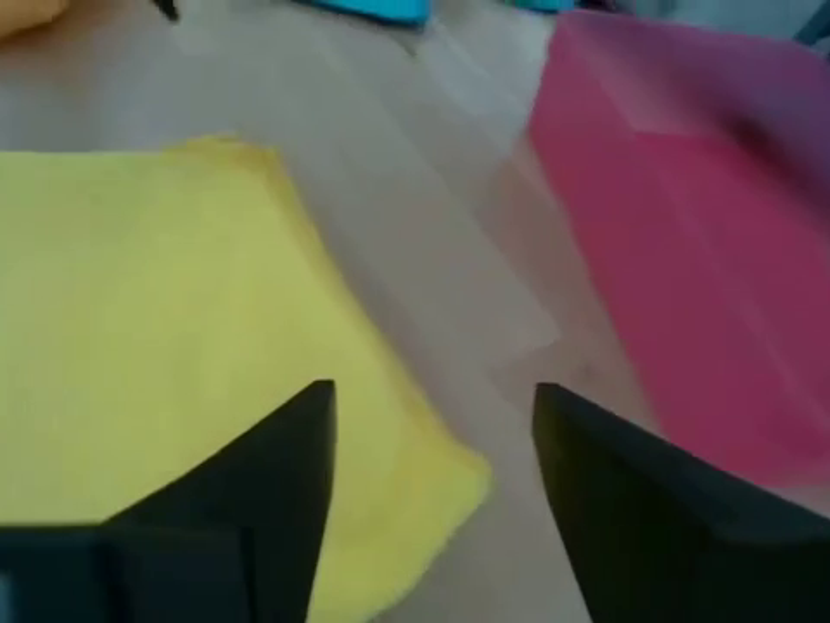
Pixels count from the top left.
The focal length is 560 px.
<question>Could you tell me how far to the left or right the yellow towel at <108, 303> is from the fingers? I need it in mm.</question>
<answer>From here, 116 millimeters to the left.</answer>
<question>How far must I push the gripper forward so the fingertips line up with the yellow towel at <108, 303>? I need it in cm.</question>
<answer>Close to 9 centimeters.</answer>
